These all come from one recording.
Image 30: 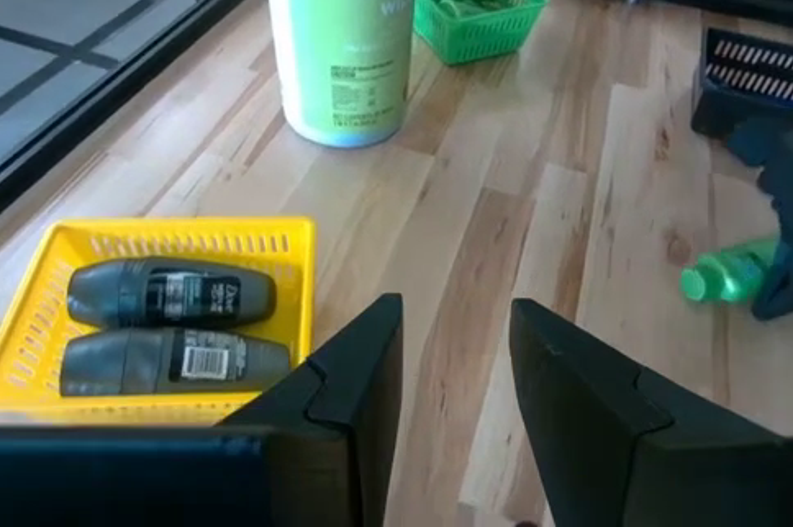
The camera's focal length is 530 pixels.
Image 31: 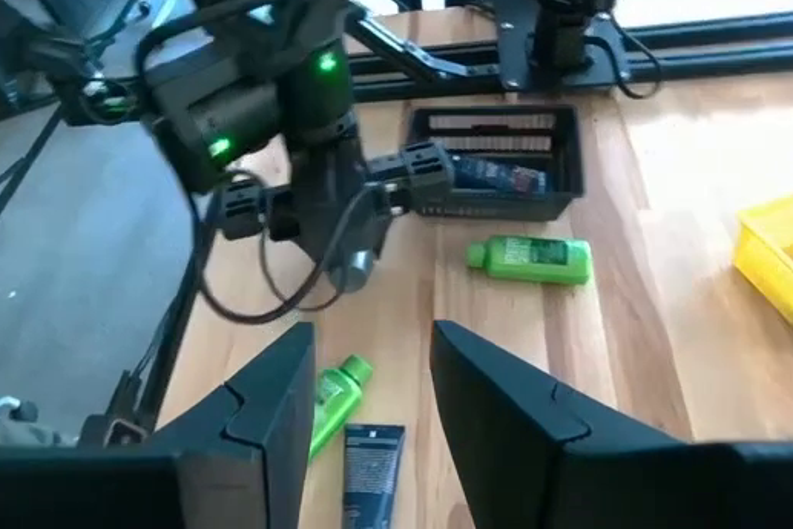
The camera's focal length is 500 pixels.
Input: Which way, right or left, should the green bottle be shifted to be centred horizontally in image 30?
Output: left
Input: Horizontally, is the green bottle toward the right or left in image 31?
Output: right
